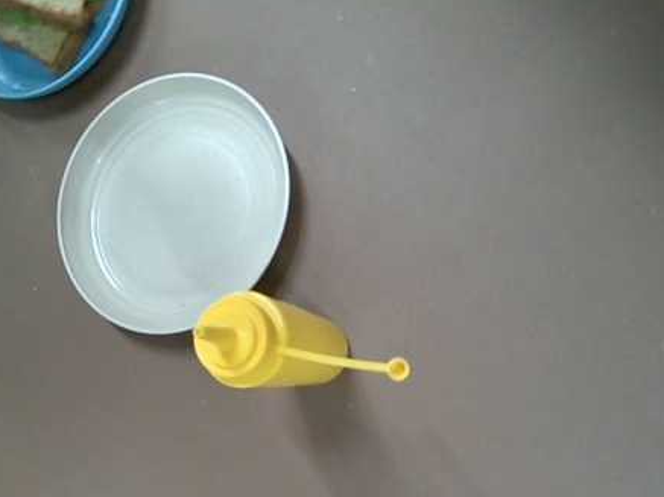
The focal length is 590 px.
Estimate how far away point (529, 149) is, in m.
0.379
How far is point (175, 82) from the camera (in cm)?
44.6
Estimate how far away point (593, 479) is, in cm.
35.0
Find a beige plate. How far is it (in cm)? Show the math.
Location: (173, 202)
Opposite edges: (69, 271), (276, 128)
Span in pixels = sqrt((276 - 69)^2 + (271 - 128)^2) = 252 px
Actual span: about 19.8 cm
Depth = focal length * actual span / span in pixels = 590 * 19.8 / 252 = 46.4 cm
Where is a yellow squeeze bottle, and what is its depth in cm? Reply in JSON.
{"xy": [268, 339], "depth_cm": 27.3}
